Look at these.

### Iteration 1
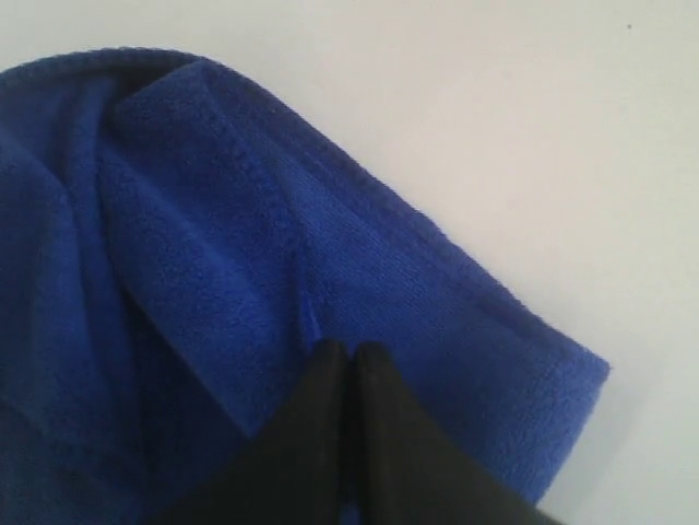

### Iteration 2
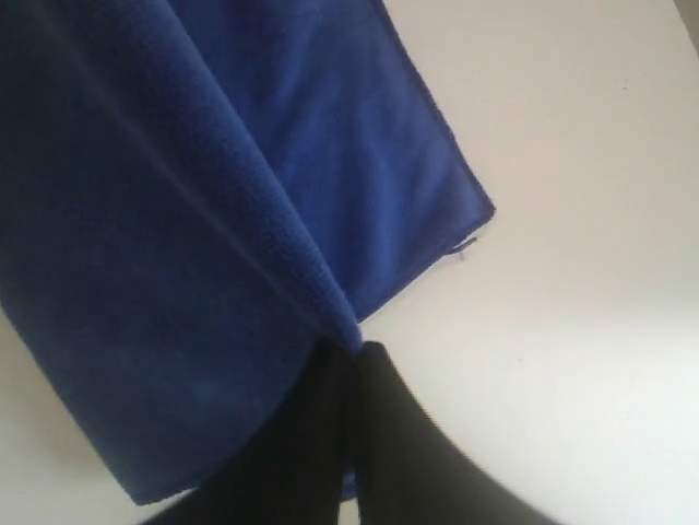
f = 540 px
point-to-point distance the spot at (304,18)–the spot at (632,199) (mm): 246
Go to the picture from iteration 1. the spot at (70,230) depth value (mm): 151
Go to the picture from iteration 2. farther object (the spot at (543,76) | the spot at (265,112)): spot at (543,76)
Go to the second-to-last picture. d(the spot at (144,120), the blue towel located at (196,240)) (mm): 40
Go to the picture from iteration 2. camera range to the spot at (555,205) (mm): 329
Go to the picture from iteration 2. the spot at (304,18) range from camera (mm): 255
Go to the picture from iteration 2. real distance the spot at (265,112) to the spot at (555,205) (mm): 188
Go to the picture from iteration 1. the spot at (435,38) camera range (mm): 179
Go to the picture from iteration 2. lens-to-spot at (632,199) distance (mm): 359
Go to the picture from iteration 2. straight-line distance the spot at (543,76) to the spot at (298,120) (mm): 176
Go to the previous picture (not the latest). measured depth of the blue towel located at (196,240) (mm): 149
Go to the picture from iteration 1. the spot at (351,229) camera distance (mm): 148
